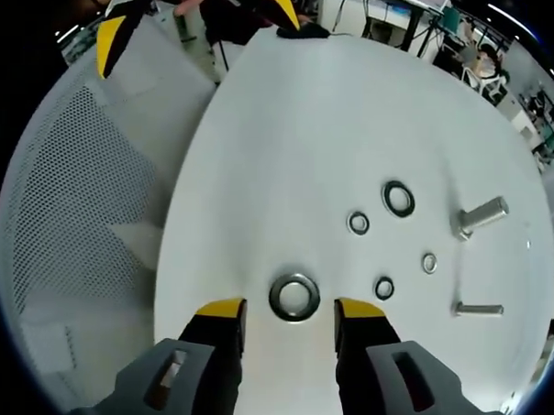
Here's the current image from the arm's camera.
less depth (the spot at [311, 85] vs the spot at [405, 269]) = the spot at [405, 269]
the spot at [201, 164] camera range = 16.4 cm
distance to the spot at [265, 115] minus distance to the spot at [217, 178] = 2.5 cm
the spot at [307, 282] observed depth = 12.6 cm
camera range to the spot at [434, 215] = 13.8 cm
